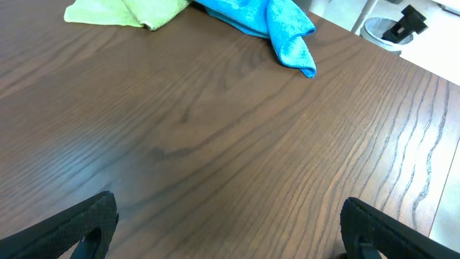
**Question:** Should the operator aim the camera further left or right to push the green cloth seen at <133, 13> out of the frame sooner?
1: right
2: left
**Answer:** 1

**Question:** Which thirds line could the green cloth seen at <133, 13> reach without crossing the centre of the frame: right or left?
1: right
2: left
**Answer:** 2

